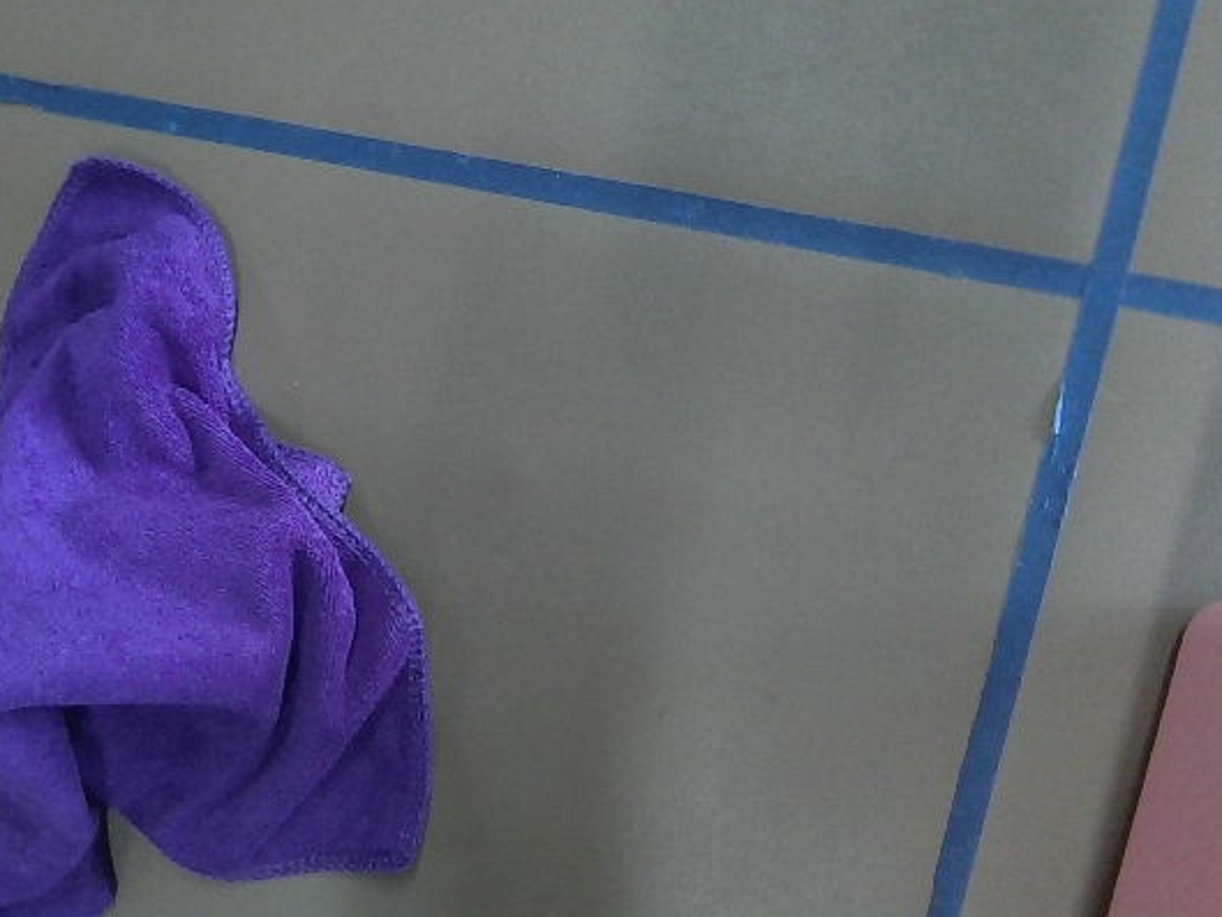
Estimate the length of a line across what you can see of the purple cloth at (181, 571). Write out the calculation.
Physical size ≈ 21.5 cm
Endpoints: (181, 190), (181, 862)
Size in the image = 862 - 190 = 672 px
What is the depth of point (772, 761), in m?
0.32
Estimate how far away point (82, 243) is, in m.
0.35
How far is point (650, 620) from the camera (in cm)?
32.5
